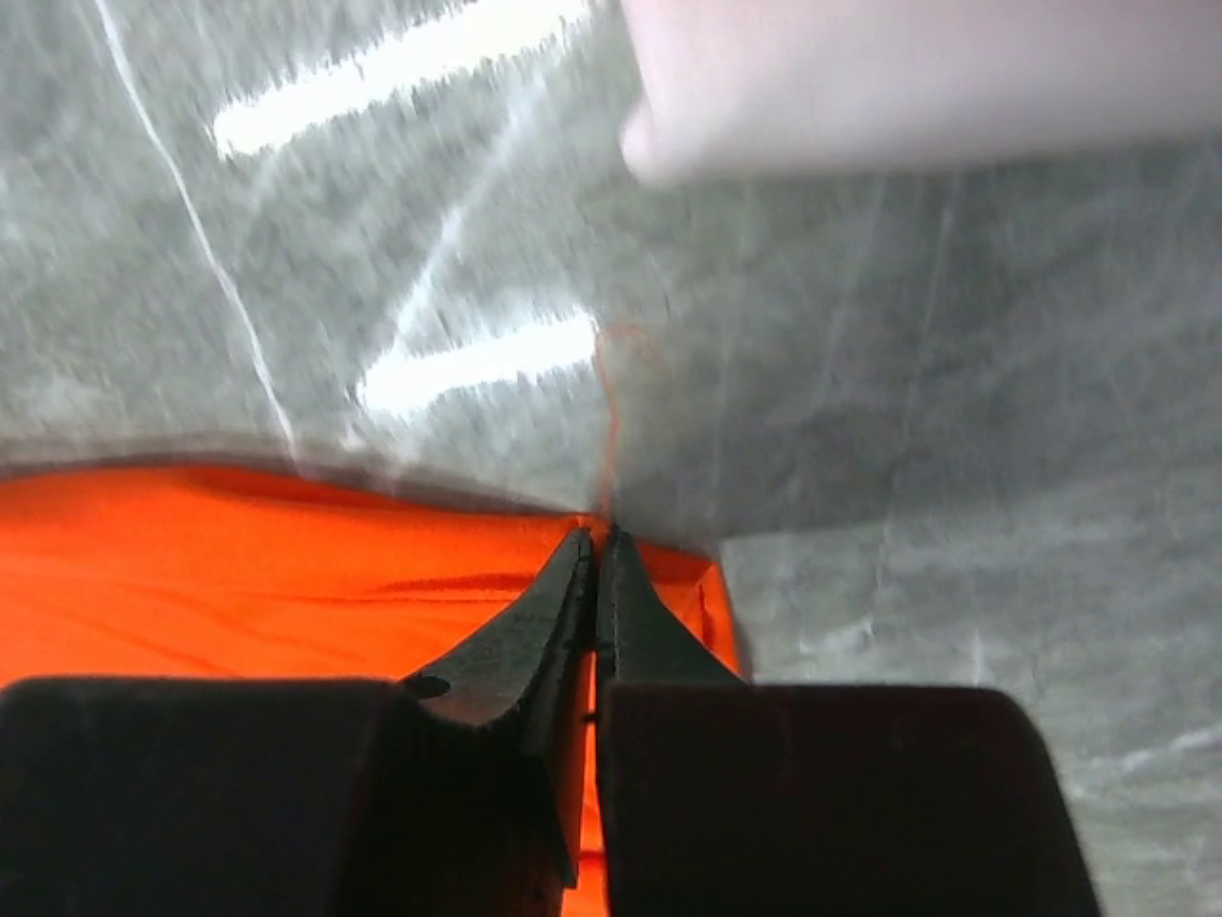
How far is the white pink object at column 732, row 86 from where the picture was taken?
Roughly 3.0 inches

